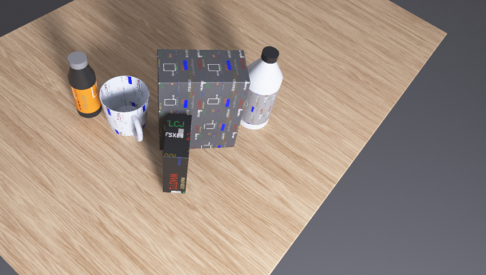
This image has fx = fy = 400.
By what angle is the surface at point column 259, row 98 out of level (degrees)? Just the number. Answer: 90
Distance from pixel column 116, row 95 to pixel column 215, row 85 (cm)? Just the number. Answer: 24.4
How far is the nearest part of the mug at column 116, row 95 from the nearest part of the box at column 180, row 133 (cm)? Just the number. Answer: 4.3
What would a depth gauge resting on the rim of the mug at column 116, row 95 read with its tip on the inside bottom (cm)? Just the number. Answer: 7.8
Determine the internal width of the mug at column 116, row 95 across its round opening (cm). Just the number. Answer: 8.4
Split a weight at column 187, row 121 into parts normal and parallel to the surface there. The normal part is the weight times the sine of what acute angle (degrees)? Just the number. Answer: 90
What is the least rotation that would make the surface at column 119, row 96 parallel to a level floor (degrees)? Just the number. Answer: 84
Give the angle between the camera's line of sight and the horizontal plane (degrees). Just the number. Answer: 54
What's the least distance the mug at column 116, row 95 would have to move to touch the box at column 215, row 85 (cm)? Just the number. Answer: 1.5
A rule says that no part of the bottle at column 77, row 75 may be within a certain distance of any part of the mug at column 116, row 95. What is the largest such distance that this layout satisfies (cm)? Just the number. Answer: 1.4
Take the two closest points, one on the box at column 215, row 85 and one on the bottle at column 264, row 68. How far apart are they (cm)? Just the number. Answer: 1.5
